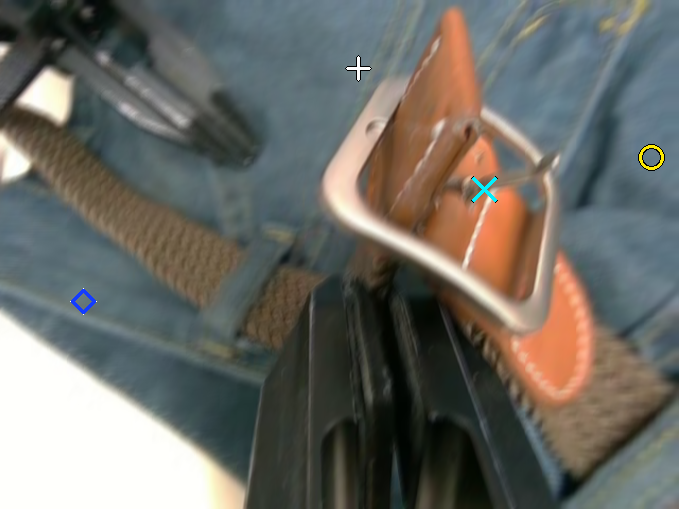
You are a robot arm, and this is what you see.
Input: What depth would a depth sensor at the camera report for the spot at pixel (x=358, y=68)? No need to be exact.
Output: Somewhere near 19 centimeters.
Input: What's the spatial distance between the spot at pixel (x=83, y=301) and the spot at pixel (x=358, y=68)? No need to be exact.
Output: Approximately 14 centimeters.
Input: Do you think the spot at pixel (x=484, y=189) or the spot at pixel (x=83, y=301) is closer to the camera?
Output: The spot at pixel (x=484, y=189).
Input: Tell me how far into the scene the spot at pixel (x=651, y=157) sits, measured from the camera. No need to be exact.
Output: Roughly 15 centimeters.
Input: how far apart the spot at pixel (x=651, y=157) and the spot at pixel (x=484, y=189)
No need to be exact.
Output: About 10 centimeters.
